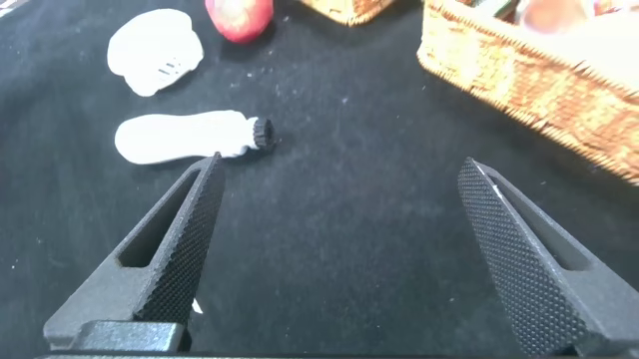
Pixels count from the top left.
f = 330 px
1. Which is more close to camera, the point at column 45, row 154 or the point at column 616, row 201?
The point at column 616, row 201
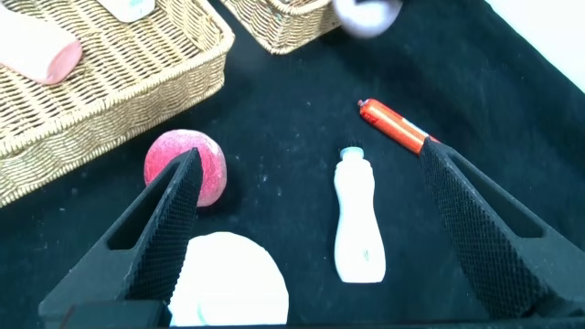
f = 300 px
2. Which is more close to camera, the point at column 428, row 243 or the point at column 416, row 58?
The point at column 428, row 243
